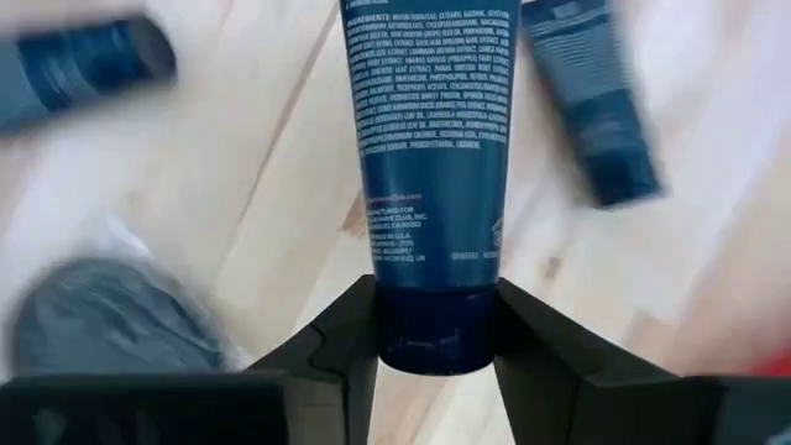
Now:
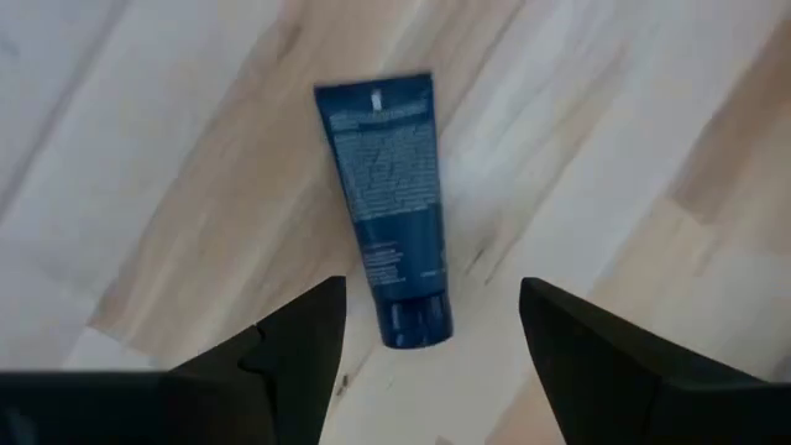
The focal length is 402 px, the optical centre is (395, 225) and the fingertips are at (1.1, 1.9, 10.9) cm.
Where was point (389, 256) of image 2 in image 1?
[609, 127]
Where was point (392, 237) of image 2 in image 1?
[607, 111]
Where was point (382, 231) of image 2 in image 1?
[595, 108]
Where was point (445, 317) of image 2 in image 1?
[650, 170]
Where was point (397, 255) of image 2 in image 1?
[615, 125]
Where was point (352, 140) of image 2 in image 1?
[549, 41]
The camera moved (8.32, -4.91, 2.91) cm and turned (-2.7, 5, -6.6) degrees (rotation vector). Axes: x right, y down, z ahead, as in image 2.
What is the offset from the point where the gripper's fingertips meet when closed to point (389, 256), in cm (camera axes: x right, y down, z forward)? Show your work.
Same point in image 1: (609, 127)
Lens distortion: small
Without the rotation = (609, 127) rotated by (2.7, -5, 6.6) degrees = (578, 134)
Disparity in x = 578 − 389 = 189 px
Pixels from centre = 578 − 395 = 183 px
Depth = (focal length × move right − pixels from centre × move ahead) ÷ disparity = (402 × 8.32 − 183 × 2.91) ÷ 189 = (3344.64 − 532.53) ÷ 189 = 2812.11 ÷ 189 = 14.9 cm
Right of the camera = (x − centre x) × depth ÷ focal length = (389 − 395) × 14.9 ÷ 402 = -0.2 cm
Down from the camera = (y − centre y) × depth ÷ focal length = (256 − 225) × 14.9 ÷ 402 = 1.1 cm
Offset = (right, down, depth) − fingertips = (-0.2, 1.1, 14.9) − (1.1, 1.9, 10.9) = (-1.3, -0.8, 4.0) cm
Would closing now pinch that exact spot? no
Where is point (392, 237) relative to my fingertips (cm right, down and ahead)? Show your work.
Same point in image 1: (607, 111)
Lens distortion: small
Without the rotation = (607, 111) rotated by (2.7, -5, 6.6) degrees = (579, 118)
Disparity in x = 579 − 392 = 187 px
Pixels from centre = 579 − 395 = 184 px
Depth = (focal length × move right − pixels from centre × move ahead) ÷ disparity = (402 × 8.32 − 184 × 2.91) ÷ 187 = (3344.64 − 535.44) ÷ 187 = 2809.2 ÷ 187 = 15.0 cm
Right of the camera = (x − centre x) × depth ÷ focal length = (392 − 395) × 15.0 ÷ 402 = -0.1 cm
Down from the camera = (y − centre y) × depth ÷ focal length = (237 − 225) × 15.0 ÷ 402 = 0.4 cm
Offset = (right, down, depth) − fingertips = (-0.1, 0.4, 15.0) − (1.1, 1.9, 10.9) = (-1.2, -1.5, 4.1) cm
Would closing now pinch that exact spot? no
